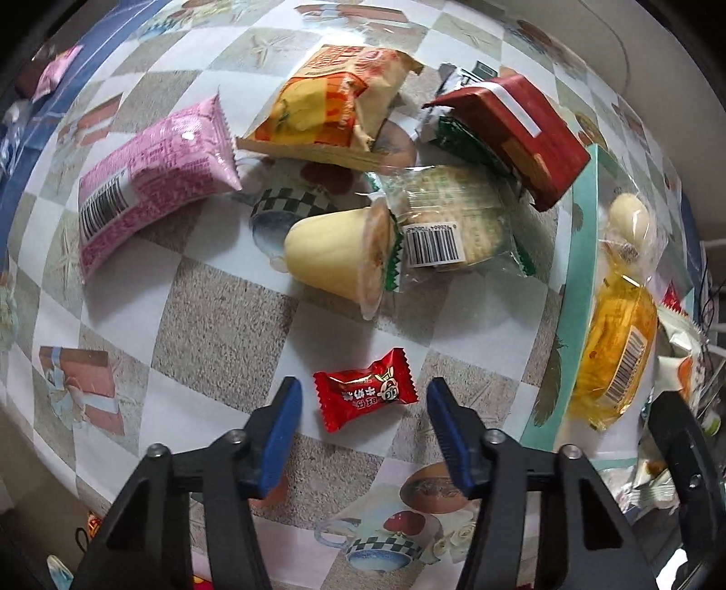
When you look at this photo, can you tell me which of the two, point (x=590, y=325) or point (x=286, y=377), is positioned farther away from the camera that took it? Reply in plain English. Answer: Out of point (x=590, y=325) and point (x=286, y=377), the one further from the camera is point (x=590, y=325).
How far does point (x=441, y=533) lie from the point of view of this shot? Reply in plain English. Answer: Seen from the camera, point (x=441, y=533) lies at a depth of 135 millimeters.
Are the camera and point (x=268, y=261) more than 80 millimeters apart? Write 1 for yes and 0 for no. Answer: 1
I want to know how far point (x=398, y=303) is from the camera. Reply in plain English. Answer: Relative to the camera, point (x=398, y=303) sits at a depth of 132 millimeters.
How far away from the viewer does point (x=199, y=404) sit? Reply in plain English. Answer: The scene depth at point (x=199, y=404) is 117 millimeters.
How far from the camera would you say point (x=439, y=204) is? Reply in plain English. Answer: Seen from the camera, point (x=439, y=204) lies at a depth of 113 millimeters.
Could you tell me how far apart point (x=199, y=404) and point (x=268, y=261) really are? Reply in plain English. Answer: The direct distance between point (x=199, y=404) and point (x=268, y=261) works out to 80 millimeters.
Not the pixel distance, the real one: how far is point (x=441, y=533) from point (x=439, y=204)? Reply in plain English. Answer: A string stretched from point (x=441, y=533) to point (x=439, y=204) would measure 194 millimeters.
